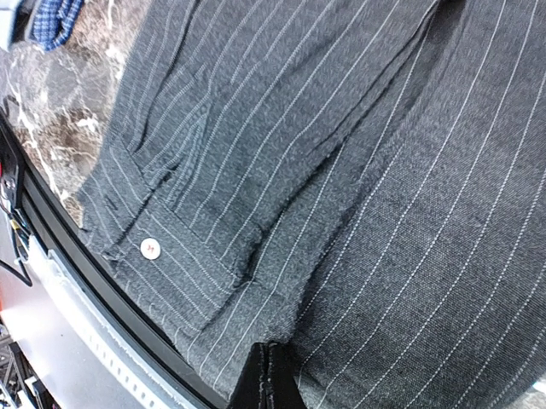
> does point column 255, row 399 exceed 4.7 inches in distance from the camera
A) Yes B) No
B
> does point column 237, row 295 exceed 10 inches in distance from the camera
A) No B) Yes
A
> does point column 215, row 28 exceed 3.5 inches in distance from the camera
A) Yes B) No
A
